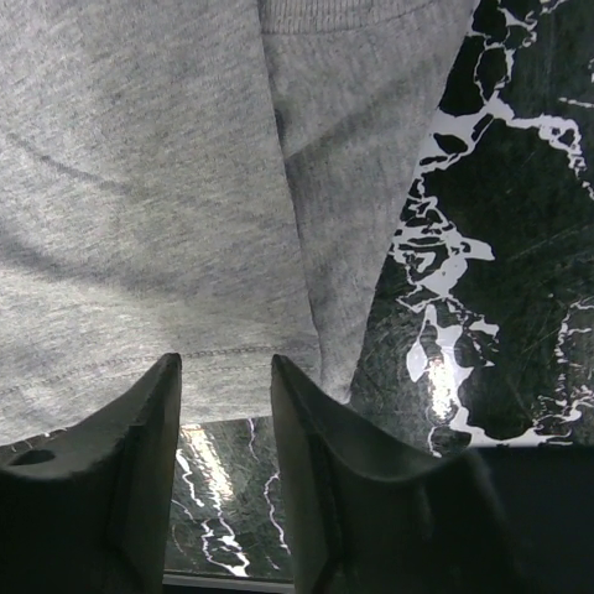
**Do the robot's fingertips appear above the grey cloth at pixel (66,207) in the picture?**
no

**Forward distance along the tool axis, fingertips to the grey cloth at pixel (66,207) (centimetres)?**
around 2.6 cm

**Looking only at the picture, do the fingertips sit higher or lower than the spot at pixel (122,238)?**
lower

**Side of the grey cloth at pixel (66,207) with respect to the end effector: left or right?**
left

